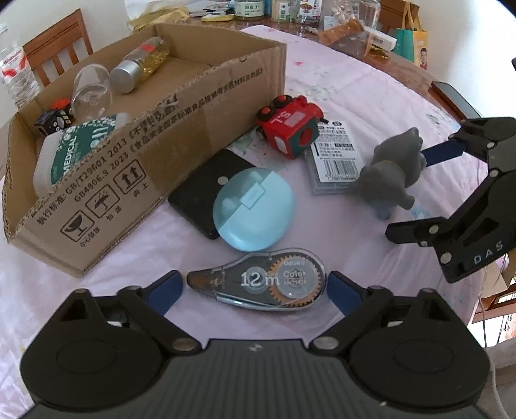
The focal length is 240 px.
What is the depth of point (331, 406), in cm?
3.7
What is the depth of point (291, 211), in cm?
16.1
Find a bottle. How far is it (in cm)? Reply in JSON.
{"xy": [140, 64], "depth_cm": 22.8}
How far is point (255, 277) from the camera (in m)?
0.14
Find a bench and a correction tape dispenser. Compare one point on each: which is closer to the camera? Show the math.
Bench: at (355, 81), depth ≈ 27.9 cm
Correction tape dispenser: at (263, 284), depth ≈ 14.0 cm
Depths: 14.0 < 27.9
Closer: correction tape dispenser
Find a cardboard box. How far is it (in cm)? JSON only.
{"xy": [181, 129], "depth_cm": 14.7}
